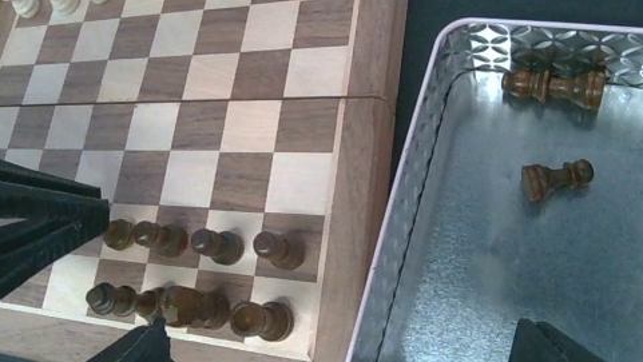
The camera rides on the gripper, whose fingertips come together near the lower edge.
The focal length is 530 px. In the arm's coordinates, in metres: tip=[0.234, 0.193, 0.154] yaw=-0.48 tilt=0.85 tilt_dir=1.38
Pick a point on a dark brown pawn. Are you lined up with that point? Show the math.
Dark brown pawn: at (540, 182)
Where the gripper would land if lowered vertically: (443, 358)
Offset right in the image ≈ 0.047 m
Offset up in the image ≈ 0.070 m
Image right, in the arm's axes = (cos(yaw), sin(yaw)) = (cos(-0.48), sin(-0.48)) = (0.887, -0.462)
Image up, in the arm's axes = (-sin(yaw), cos(yaw)) = (0.462, 0.887)
Move = offset right · image right + offset up · image up = 0.047 · (0.887, -0.462) + 0.070 · (0.462, 0.887) = (0.074, 0.040) m
Target = tip + move = (0.234, 0.193) + (0.074, 0.040) = (0.308, 0.233) m
Length of the move = √(0.074² + 0.040²) = 0.084 m
Lined up (within 0.02 m)? 0.084 ≥ 0.02, so no
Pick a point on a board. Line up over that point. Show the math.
Board: at (217, 110)
Where the gripper would land if lowered vertically: (443, 358)
Offset right in the image ≈ -0.105 m
Offset up in the image ≈ 0.124 m
Image right, in the arm's axes = (cos(yaw), sin(yaw)) = (cos(-0.48), sin(-0.48)) = (0.887, -0.462)
Image up, in the arm's axes = (-sin(yaw), cos(yaw)) = (0.462, 0.887)
Move = offset right · image right + offset up · image up = -0.105 · (0.887, -0.462) + 0.124 · (0.462, 0.887) = (-0.036, 0.158) m
Target = tip + move = (0.234, 0.193) + (-0.036, 0.158) = (0.198, 0.351) m
Length of the move = √((-0.036)² + 0.158²) = 0.162 m
Already lined up (within 0.02 m)? 0.162 ≥ 0.02, so no
